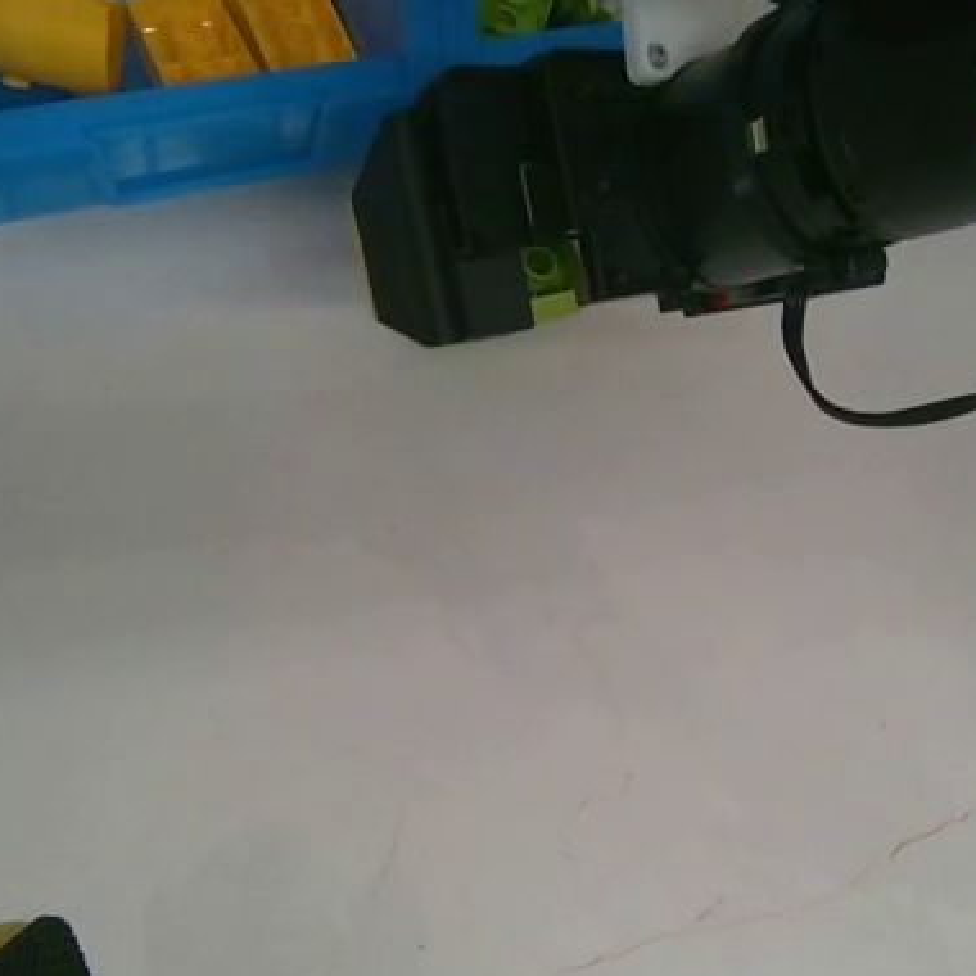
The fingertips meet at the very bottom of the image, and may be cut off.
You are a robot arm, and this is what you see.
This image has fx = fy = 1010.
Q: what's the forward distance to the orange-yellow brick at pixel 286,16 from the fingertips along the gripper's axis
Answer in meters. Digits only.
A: 0.338
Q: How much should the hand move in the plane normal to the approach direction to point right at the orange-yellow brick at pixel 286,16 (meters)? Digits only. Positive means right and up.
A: [-0.100, 0.103]
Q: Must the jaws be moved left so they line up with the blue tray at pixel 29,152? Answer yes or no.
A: Yes
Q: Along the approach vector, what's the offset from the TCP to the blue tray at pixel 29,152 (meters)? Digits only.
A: 0.247
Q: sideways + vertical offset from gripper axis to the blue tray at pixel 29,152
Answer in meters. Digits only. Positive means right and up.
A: [-0.157, 0.062]
